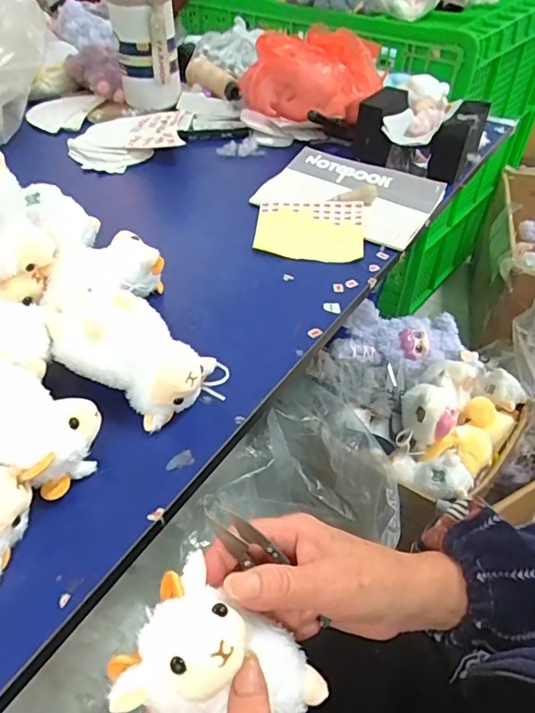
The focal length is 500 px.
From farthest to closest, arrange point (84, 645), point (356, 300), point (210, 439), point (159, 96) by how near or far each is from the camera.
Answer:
point (159, 96) > point (84, 645) > point (356, 300) > point (210, 439)

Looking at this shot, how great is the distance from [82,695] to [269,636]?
1.527 ft

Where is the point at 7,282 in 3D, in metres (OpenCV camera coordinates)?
(-0.215, -0.061, 0.411)

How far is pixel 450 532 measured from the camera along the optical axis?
1.010 feet

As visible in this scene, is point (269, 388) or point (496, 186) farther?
point (496, 186)

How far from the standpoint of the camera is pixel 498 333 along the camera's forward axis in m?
1.09

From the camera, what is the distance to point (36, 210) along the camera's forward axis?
47.4 cm

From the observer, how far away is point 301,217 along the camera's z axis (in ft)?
1.90

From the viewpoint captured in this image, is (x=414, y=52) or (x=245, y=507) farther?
(x=414, y=52)

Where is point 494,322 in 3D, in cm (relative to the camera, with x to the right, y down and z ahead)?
(49.0, -7.4, 107.4)

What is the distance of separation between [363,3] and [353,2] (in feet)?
0.06

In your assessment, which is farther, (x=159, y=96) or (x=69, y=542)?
(x=159, y=96)

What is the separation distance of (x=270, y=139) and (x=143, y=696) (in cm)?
70.1

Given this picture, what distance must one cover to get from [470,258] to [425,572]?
1.35m

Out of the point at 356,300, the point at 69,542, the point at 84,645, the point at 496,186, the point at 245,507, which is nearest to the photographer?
the point at 69,542

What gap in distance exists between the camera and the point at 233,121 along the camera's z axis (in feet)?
2.53

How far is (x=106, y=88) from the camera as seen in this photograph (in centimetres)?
80.1

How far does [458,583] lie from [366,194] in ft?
1.43

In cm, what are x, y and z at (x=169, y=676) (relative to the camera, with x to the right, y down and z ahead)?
(-4.4, 14.4, 22.5)

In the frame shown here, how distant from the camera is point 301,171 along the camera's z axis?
0.64m

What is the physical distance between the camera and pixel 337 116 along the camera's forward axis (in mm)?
717

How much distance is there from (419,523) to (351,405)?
188 millimetres

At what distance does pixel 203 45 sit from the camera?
3.014 ft
